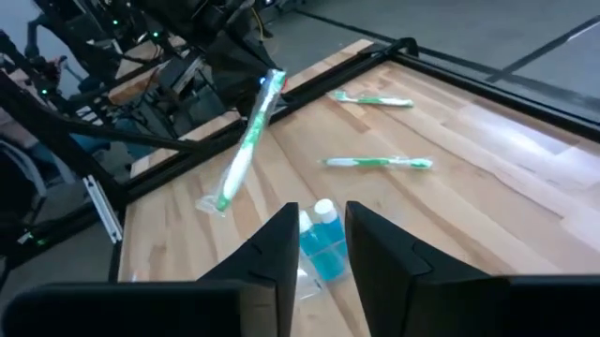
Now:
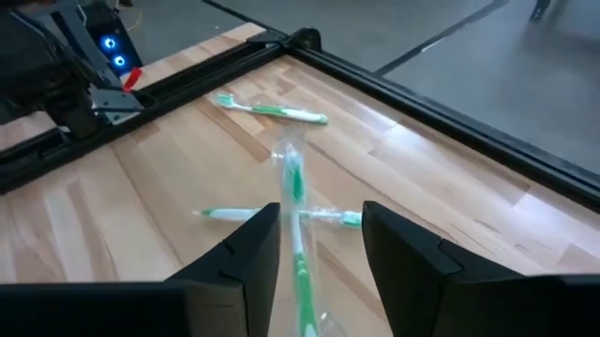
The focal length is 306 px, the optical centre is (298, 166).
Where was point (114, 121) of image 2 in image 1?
[272, 112]
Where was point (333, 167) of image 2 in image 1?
[412, 134]
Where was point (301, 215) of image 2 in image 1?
[384, 161]
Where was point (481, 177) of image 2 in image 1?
[533, 136]
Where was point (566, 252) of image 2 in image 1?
[594, 184]
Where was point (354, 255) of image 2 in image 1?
[418, 185]
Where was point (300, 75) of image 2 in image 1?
[397, 74]
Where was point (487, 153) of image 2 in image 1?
[545, 118]
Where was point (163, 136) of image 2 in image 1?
[299, 121]
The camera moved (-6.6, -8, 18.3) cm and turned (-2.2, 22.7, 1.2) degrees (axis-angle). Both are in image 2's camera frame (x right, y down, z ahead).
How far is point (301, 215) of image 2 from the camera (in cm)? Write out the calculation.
Match in image 1: (384, 161)
Lens distortion: small
Without the rotation = (384, 161) rotated by (2.2, -22.7, -1.2) degrees = (260, 149)
Shift in y = 149 - 215 = -66 px
Pixels from centre = 149 - 166 = -17 px
Depth = (focal length · move down - pixels from centre · move ahead) / shift = (306 · (-8) - (-17) · 18.3) / (-66) = (-2448 - (-311.1)) / (-66) = -2136.9 / (-66) = 32.4 cm
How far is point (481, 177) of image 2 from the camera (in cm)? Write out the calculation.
Match in image 1: (533, 136)
Lens distortion: small
Without the rotation = (533, 136) rotated by (2.2, -22.7, -1.2) degrees = (379, 128)
Shift in x = 379 - 481 = -102 px
Pixels from centre = 379 - 298 = 81 px
Depth = (focal length · move right - pixels from centre · move ahead) / shift = (306 · (-6.6) - 81 · 18.3) / (-102) = (-2019.6 - 1482.3) / (-102) = -3501.9 / (-102) = 34.3 cm
